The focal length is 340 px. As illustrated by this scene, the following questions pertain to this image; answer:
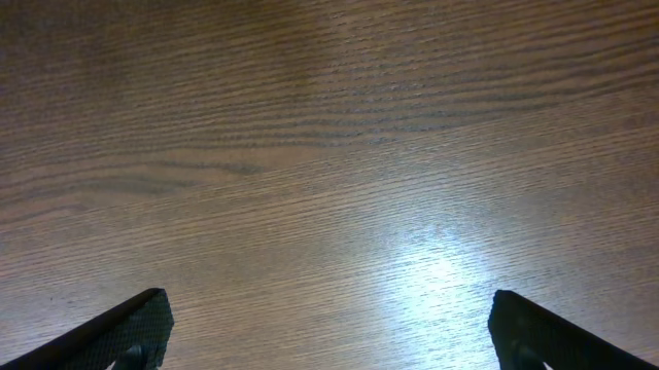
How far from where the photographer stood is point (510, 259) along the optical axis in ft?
0.674

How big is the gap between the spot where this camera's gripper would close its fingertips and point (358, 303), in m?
0.122

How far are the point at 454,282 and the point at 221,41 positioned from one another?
0.191 m

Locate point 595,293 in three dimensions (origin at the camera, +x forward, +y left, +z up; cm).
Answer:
(21.5, -17.5, -7.2)

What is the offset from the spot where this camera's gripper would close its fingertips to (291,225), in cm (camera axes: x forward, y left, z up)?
(9.7, 2.0, 1.1)

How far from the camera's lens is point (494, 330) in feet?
0.304

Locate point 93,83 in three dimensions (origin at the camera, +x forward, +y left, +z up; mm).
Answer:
(166, 117, 50)

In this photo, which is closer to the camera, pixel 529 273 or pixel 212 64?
pixel 212 64

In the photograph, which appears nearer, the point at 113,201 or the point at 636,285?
the point at 113,201

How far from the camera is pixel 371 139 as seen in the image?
181 millimetres

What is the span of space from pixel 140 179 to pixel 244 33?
3.75 inches

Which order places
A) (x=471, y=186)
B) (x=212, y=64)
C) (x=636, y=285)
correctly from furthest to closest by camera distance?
1. (x=636, y=285)
2. (x=471, y=186)
3. (x=212, y=64)

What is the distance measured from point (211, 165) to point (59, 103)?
0.081 meters

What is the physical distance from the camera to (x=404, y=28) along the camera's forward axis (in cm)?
16.7

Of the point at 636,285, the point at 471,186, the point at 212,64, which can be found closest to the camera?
the point at 212,64

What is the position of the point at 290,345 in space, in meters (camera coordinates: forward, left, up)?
(0.214, 0.023, -0.105)

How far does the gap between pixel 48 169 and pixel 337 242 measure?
0.529ft

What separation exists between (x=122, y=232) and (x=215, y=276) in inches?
2.29

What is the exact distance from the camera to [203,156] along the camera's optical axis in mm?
179

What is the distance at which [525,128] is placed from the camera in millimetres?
185

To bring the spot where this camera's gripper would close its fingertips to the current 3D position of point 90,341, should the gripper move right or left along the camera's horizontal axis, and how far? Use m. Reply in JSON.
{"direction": "left", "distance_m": 0.046}

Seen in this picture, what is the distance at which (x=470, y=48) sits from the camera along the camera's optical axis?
6.76 inches

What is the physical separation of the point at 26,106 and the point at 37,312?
123 mm

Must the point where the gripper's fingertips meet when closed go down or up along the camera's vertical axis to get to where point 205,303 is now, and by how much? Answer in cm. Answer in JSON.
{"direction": "down", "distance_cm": 3.9}

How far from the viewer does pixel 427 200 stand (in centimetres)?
19.3

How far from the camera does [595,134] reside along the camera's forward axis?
0.615ft

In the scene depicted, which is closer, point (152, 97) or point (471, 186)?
point (152, 97)
